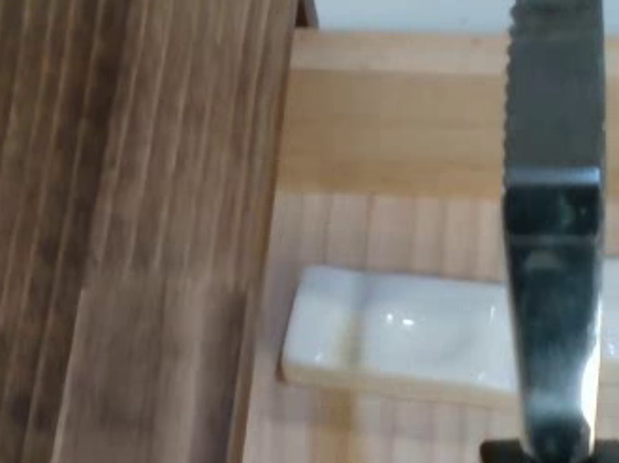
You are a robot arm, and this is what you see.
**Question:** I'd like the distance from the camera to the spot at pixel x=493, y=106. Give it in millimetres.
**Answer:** 396mm

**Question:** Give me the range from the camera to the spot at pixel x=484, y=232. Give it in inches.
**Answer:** 17in

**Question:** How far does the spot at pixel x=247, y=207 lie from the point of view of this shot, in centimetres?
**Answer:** 33cm

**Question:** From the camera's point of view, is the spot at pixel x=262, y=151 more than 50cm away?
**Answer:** no

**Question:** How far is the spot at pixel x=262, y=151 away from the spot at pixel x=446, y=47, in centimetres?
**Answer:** 9cm

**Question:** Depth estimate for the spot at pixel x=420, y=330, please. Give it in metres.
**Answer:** 0.41m

